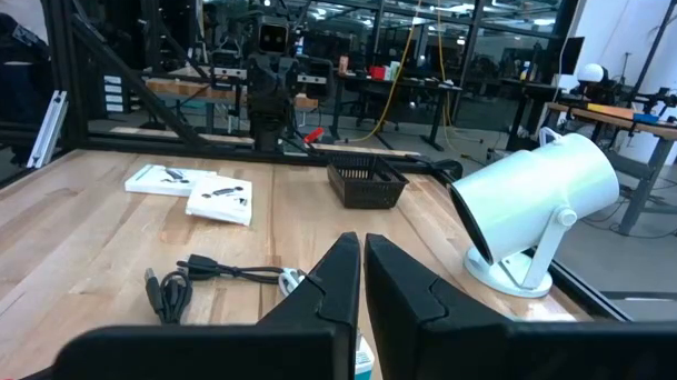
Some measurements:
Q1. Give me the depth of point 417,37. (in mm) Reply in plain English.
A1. Point 417,37 has a depth from the camera of 4192mm.

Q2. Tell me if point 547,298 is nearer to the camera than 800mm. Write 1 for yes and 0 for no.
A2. 1

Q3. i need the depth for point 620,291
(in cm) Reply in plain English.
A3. Point 620,291 is at a depth of 202.7cm.

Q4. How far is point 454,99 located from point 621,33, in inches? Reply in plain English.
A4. The Euclidean distance from point 454,99 to point 621,33 measures 68.3in.

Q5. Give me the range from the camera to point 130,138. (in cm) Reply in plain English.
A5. Looking through the camera, point 130,138 is about 72.9cm away.

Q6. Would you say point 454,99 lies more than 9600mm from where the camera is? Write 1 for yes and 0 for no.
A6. 0

